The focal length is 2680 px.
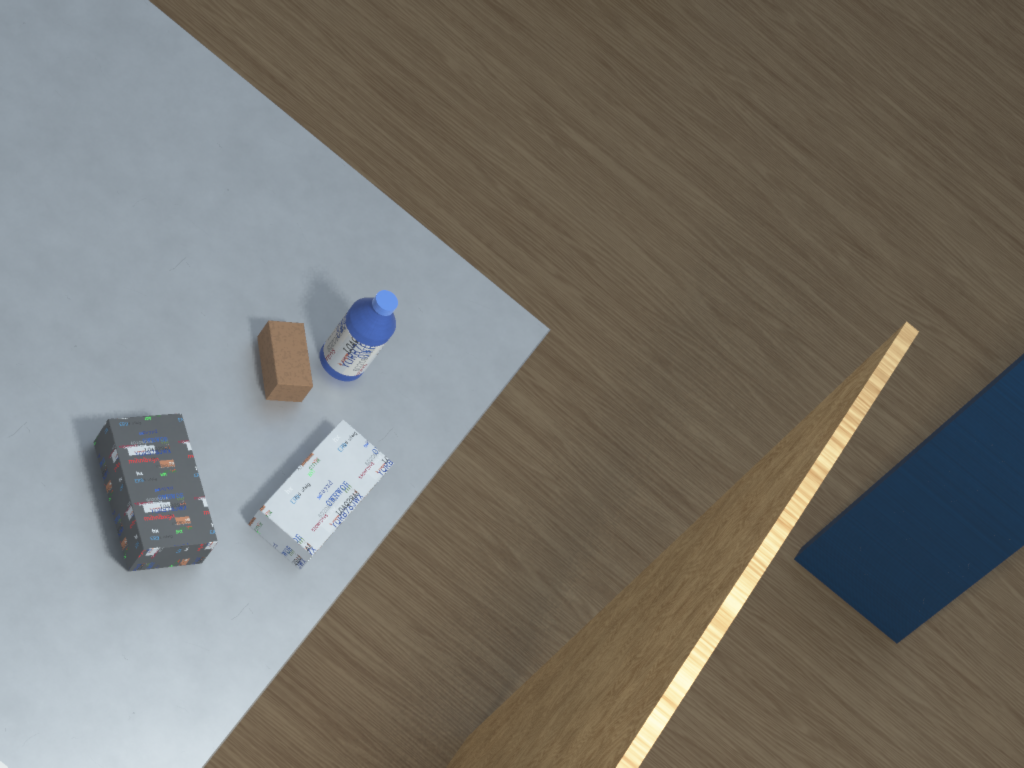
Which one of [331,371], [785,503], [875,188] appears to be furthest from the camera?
[875,188]

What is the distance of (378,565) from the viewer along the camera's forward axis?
14.703 feet

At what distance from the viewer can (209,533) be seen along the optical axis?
3201 mm

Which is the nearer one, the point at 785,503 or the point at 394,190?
the point at 785,503

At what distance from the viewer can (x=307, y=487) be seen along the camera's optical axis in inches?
130.53

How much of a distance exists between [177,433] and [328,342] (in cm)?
28.5

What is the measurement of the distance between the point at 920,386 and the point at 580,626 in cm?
100.8

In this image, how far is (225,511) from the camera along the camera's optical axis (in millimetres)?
3298

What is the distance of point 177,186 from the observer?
3512 mm

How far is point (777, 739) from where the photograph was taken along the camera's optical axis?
465.4 cm

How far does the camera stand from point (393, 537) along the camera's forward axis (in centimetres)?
452.2

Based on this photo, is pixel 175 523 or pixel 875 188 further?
pixel 875 188

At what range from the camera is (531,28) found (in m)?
5.248

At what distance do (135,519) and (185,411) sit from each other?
0.724 feet

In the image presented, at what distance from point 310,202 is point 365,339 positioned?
0.951 ft

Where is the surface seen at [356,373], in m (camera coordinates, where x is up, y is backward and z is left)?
(0.014, -3.460, 0.201)

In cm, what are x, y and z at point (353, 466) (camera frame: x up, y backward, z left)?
(-10.3, -336.0, 19.9)
